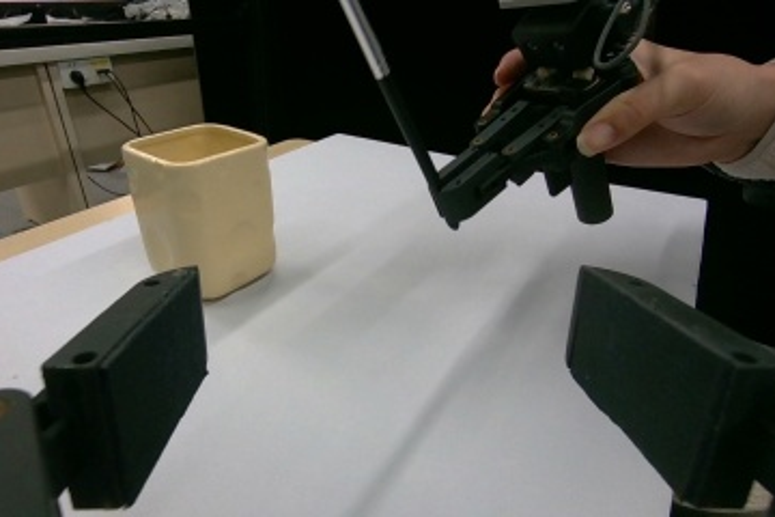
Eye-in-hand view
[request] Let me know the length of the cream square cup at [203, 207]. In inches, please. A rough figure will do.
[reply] 5 inches.
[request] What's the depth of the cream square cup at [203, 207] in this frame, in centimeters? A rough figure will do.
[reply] 31 centimeters.
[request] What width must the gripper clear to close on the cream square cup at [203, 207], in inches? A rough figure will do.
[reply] 4 inches.
